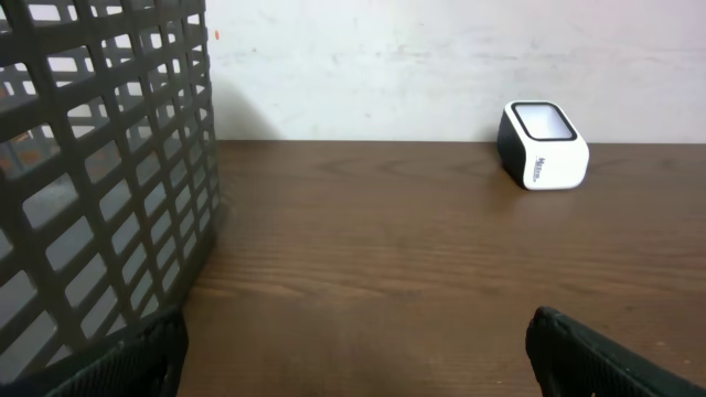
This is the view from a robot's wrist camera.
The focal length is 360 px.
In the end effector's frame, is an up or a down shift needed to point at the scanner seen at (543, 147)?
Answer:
Move down.
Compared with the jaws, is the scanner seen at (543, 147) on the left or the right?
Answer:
Looks like right.
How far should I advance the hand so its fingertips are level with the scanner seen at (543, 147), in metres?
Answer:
0.361 metres in the pointing direction.
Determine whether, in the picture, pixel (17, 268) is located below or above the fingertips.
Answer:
In the picture, pixel (17, 268) is above the fingertips.
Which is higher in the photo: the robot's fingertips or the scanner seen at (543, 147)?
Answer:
In the photo, the scanner seen at (543, 147) appears higher than the robot's fingertips.
